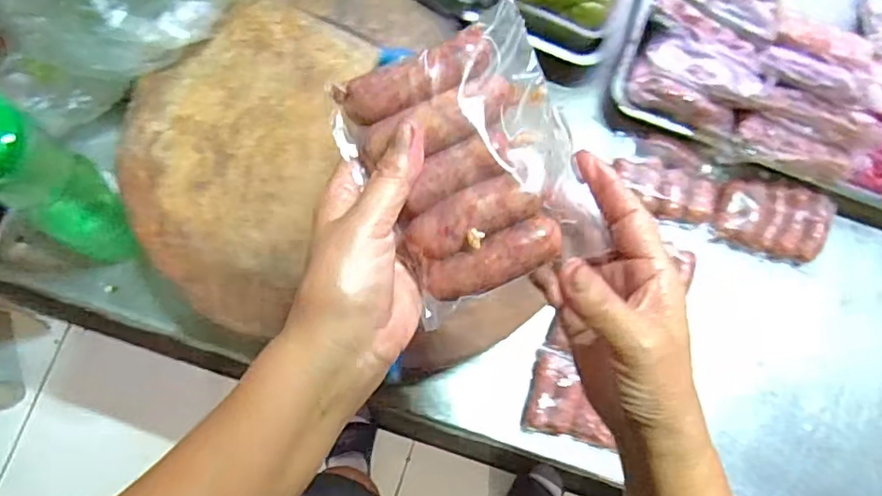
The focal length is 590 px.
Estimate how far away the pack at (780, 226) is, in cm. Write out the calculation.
Edge pixels: (717, 199), (829, 234)
Actual span ≈ 14.0 cm
Span in pixels = √((829 − 717)² + (234 − 199)²) = 117 px
Distance = focal length × actual span ÷ span in pixels = 590 × 14.0 ÷ 117 = 70.6 cm
